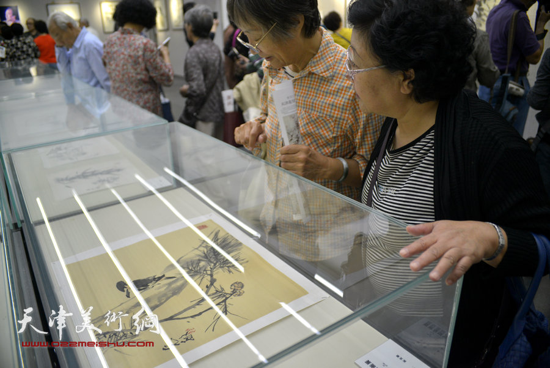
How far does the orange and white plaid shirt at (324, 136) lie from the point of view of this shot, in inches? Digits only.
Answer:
63.2
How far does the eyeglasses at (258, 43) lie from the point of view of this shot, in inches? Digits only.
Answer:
60.0
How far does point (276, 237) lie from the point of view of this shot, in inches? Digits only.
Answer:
51.1
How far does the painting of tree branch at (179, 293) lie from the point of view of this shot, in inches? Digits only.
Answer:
44.8
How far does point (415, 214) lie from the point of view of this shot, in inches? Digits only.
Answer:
50.0
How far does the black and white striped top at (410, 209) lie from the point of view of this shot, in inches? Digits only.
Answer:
50.2
